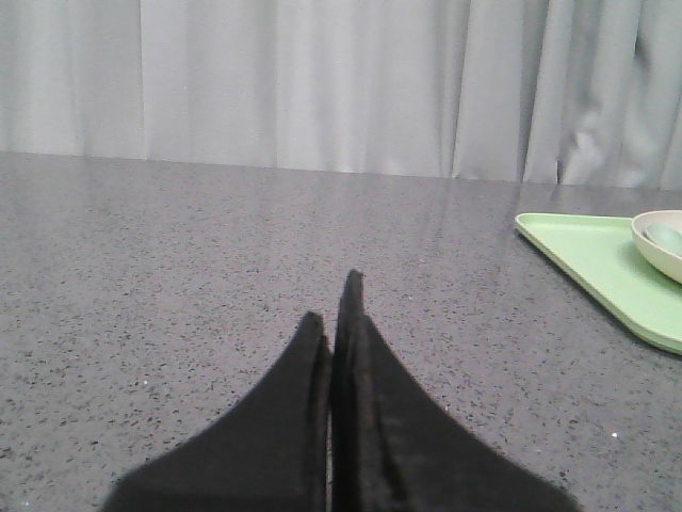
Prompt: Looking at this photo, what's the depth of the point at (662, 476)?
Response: 22.9 cm

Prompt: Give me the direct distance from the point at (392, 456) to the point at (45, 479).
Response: 19.6 cm

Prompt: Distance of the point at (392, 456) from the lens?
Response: 6.6 cm

